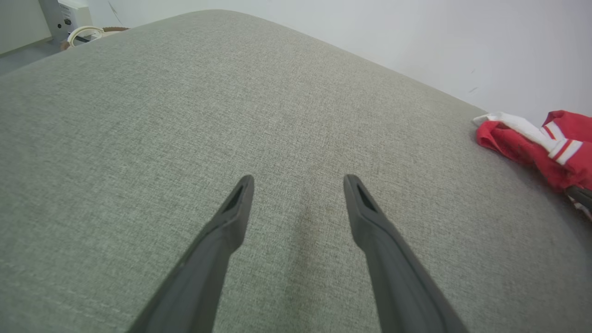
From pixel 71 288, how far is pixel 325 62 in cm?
31.9

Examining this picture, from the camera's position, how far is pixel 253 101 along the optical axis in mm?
198

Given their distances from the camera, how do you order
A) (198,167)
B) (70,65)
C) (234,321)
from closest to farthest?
1. (234,321)
2. (198,167)
3. (70,65)

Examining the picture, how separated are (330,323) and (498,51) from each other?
699 millimetres

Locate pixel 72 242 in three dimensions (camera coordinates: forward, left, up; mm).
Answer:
(112, 117, -35)

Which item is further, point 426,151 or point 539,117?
point 539,117

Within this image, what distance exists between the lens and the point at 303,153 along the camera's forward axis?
0.577ft

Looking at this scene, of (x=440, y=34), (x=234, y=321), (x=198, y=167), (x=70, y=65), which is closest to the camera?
(x=234, y=321)

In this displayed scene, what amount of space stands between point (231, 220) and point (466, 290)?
164 mm

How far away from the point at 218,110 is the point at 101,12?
0.79 meters

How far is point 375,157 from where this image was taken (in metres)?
0.19

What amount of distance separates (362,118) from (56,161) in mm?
238

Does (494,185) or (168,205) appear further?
(494,185)

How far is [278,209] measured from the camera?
14.5cm

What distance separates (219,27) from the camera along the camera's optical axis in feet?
0.98

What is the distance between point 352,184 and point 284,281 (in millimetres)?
69

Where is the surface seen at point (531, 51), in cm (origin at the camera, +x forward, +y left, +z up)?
(47.6, -54.6, 29.0)

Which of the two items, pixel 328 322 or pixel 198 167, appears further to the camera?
pixel 198 167

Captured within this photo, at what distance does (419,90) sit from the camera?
32.5 cm

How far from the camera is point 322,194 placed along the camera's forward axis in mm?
159

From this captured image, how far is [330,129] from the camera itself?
20.0 centimetres

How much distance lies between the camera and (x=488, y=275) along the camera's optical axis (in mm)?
153

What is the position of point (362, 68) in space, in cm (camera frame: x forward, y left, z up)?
(32.5, -9.9, 15.9)
